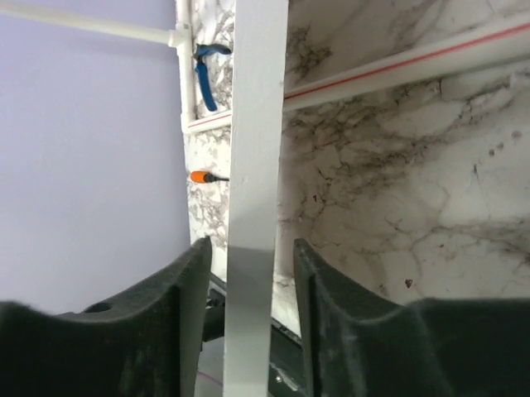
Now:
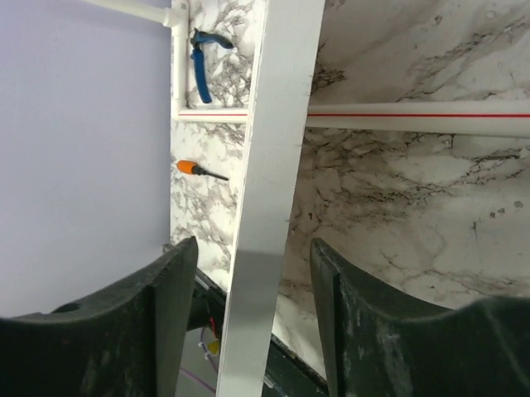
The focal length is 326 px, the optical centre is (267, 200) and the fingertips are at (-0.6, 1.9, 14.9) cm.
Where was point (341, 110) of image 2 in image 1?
[326, 82]
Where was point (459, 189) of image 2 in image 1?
[454, 134]
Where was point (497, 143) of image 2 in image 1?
[484, 76]
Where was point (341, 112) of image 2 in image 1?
[326, 84]
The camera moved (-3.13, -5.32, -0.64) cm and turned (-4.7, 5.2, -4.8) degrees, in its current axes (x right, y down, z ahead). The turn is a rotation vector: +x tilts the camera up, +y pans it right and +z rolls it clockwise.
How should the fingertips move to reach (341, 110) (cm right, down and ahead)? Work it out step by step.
Match in image 1: (326, 82)
Lens distortion: small
With the camera's turn undone = (326, 82) rotated by (4.7, -5.2, 4.8) degrees = (308, 57)
Shift in y = 57 - 110 = -53 px
Pixels from centre = 57 - 200 = -143 px
Depth = (focal length × move down - pixels from centre × move ahead) / shift = (326 × (-5.32) - (-143) × (-0.64)) / (-53) = (-1734.32 - 91.52) / (-53) = -1825.84 / (-53) = 34.4 cm
Right of the camera = (x - centre x) × depth / focal length = (341 - 267) × 34.4 / 326 = 7.8 cm
Down from the camera = (y - centre y) × depth / focal length = (110 - 200) × 34.4 / 326 = -9.5 cm
Offset = (right, down, depth) - fingertips = (7.8, -9.5, 34.4) - (-0.6, 1.9, 14.9) = (8.4, -11.4, 19.5) cm
Between the fingers? no
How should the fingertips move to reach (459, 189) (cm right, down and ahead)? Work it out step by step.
Match in image 1: (454, 134)
Lens distortion: small
With the camera's turn undone = (454, 134) rotated by (4.7, -5.2, 4.8) degrees = (425, 124)
Shift in y = 124 - 189 = -65 px
Pixels from centre = 124 - 200 = -76 px
Depth = (focal length × move down - pixels from centre × move ahead) / shift = (326 × (-5.32) - (-76) × (-0.64)) / (-65) = (-1734.32 - 48.64) / (-65) = -1782.96 / (-65) = 27.4 cm
Right of the camera ≈ 16.3 cm
Down from the camera ≈ -0.9 cm
Offset = (right, down, depth) - fingertips = (16.3, -0.9, 27.4) - (-0.6, 1.9, 14.9) = (16.9, -2.8, 12.5) cm
Between the fingers? no
